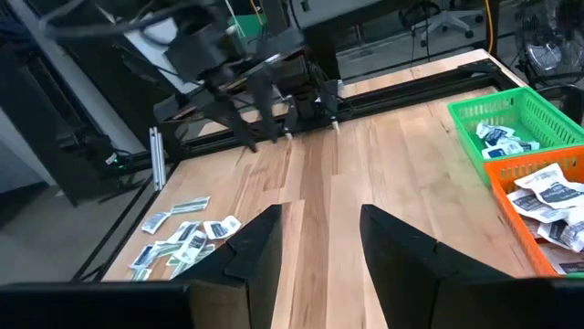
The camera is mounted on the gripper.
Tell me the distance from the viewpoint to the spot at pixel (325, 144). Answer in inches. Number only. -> 23.6
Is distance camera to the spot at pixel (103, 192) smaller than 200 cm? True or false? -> False.
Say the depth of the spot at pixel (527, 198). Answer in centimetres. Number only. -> 32.3
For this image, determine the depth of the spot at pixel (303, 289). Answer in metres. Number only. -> 0.364
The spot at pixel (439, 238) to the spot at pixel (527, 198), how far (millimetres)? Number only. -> 103
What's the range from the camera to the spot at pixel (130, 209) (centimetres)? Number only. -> 245.3
